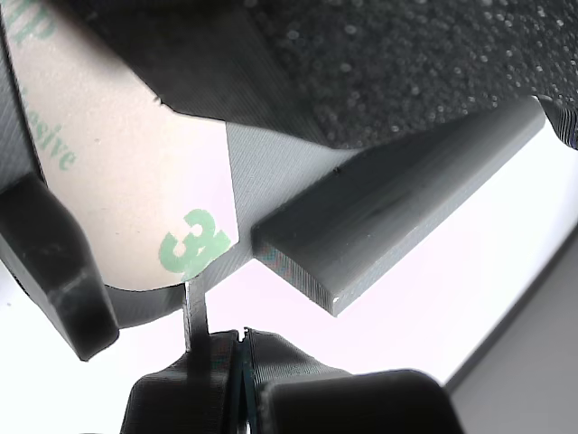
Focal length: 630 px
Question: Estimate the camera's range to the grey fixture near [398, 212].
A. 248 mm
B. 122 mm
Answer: B

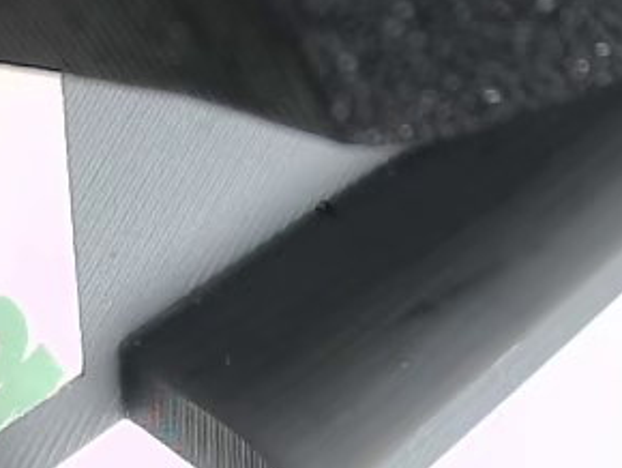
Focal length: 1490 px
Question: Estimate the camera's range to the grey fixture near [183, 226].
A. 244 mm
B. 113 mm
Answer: B

